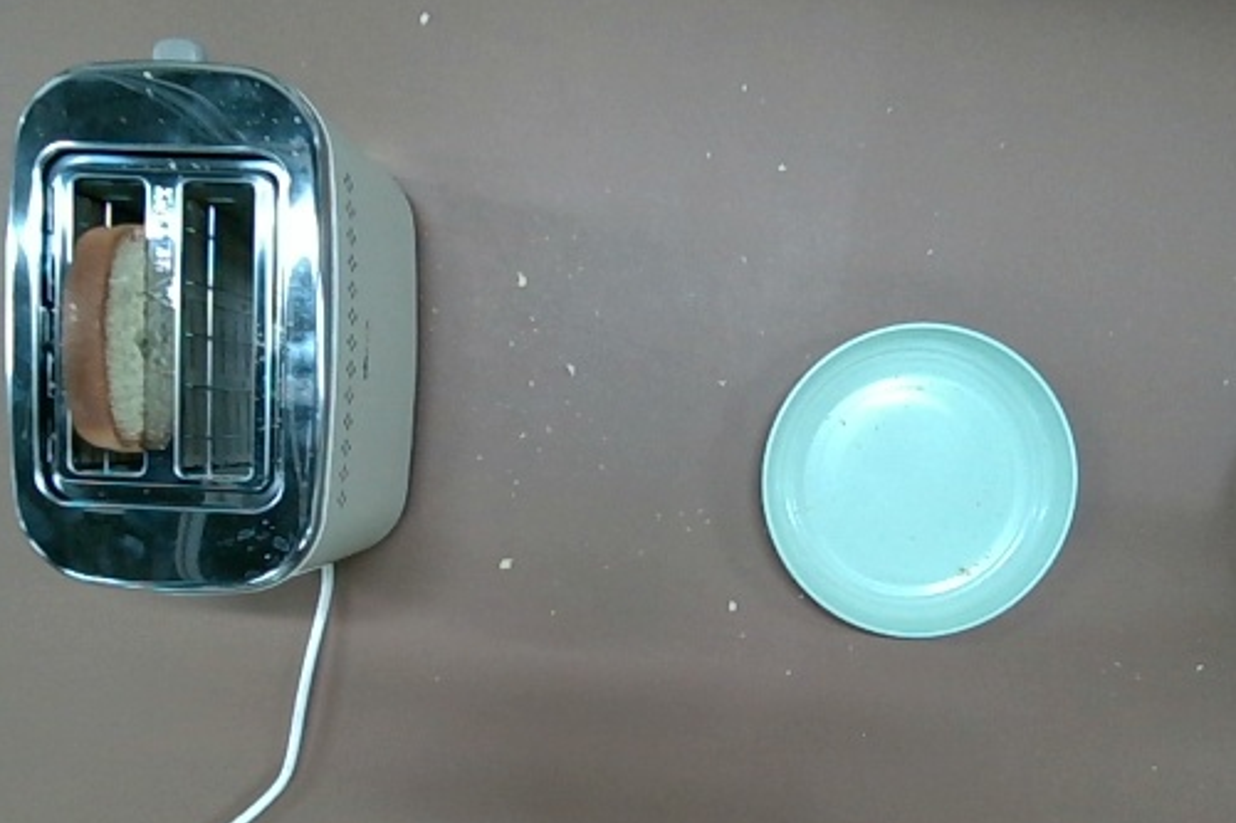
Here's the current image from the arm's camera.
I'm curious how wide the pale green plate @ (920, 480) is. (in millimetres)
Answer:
199
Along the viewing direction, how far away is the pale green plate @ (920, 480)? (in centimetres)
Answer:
61.3
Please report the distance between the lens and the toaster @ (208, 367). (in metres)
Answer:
0.473
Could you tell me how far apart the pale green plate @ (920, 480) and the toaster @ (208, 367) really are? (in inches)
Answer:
16.6
